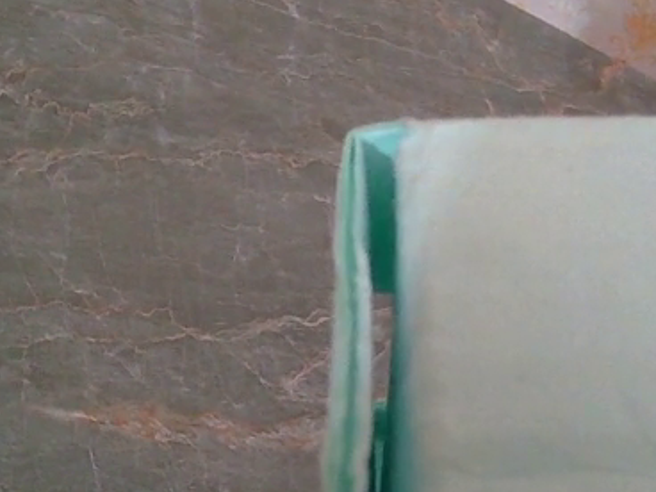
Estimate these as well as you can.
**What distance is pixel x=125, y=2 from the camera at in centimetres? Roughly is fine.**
roughly 29 cm

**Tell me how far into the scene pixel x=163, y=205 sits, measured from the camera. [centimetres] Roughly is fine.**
roughly 24 cm

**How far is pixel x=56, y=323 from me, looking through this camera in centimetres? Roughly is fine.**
roughly 20 cm

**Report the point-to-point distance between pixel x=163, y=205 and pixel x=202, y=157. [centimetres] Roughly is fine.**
roughly 3 cm

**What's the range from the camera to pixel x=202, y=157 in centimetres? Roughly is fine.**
roughly 25 cm

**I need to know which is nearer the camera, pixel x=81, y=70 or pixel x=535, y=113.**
pixel x=81, y=70

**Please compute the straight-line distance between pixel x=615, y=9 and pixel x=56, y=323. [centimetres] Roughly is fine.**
roughly 35 cm

